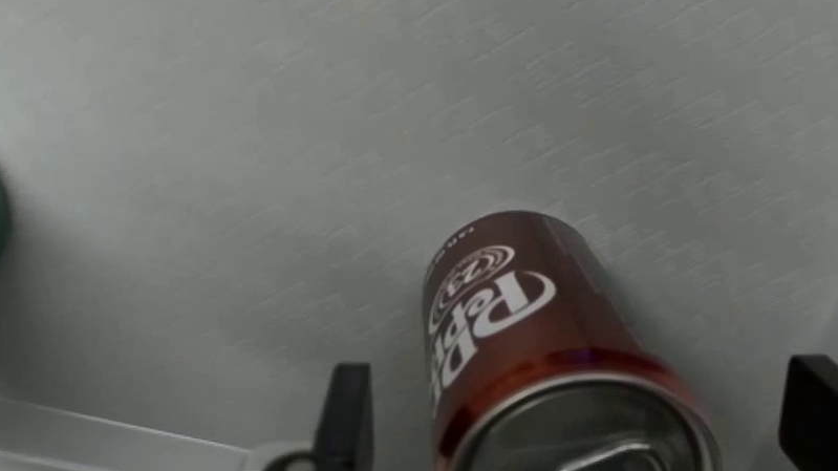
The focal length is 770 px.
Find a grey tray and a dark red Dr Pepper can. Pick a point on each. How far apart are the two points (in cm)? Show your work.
Grey tray: at (256, 104), depth ≈ 21.9 cm
Dark red Dr Pepper can: at (578, 461), depth ≈ 14.8 cm
Offset across the image ≈ 11.7 cm
Depth offset = 21.9 - 14.8 = 7.1 cm
Distance = √(offset across the image² + depth offset²) = √(11.7² + 7.1²) = 13.7 cm
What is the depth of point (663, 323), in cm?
25.1
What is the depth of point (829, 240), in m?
0.242
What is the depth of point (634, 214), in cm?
23.6
